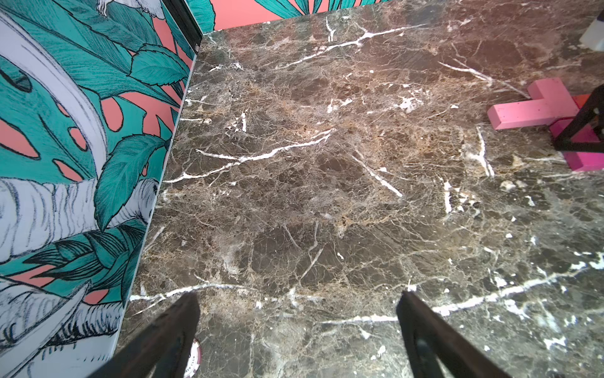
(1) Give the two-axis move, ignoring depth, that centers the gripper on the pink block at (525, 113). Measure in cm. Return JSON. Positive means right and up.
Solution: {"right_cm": 29.7, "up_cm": 4.0}
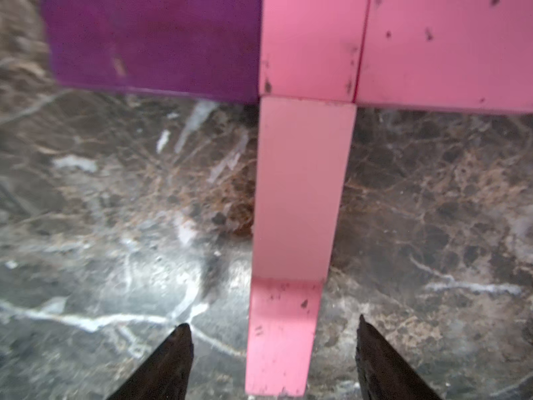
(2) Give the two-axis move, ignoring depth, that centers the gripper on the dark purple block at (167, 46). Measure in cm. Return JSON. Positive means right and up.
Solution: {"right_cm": -3.0, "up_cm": 9.7}
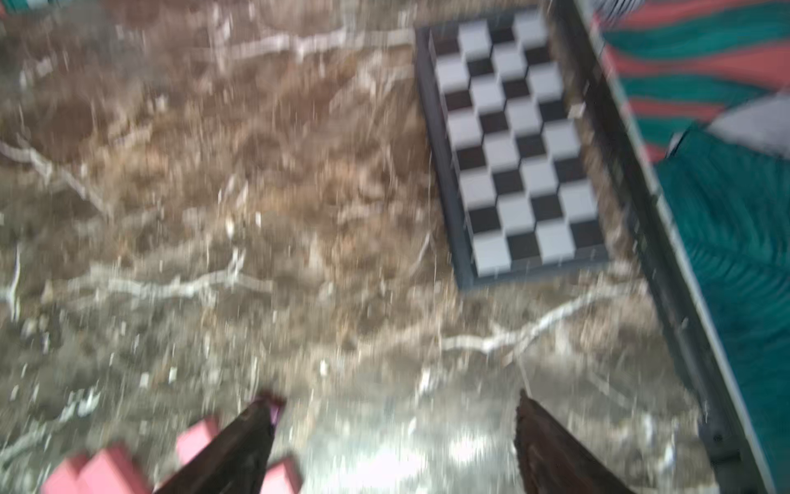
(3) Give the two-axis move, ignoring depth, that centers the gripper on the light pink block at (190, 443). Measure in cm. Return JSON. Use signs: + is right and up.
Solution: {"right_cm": -18.1, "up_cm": -16.4}
